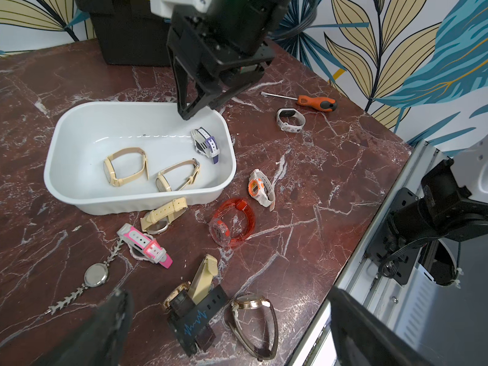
Please estimate how far the beige watch at pixel column 117, row 182 lies ahead of the gripper tips along its pointing axis. ~21.7 cm
left/right distance from the fingertips to the beige watch at pixel column 117, row 182 left 17.1 cm
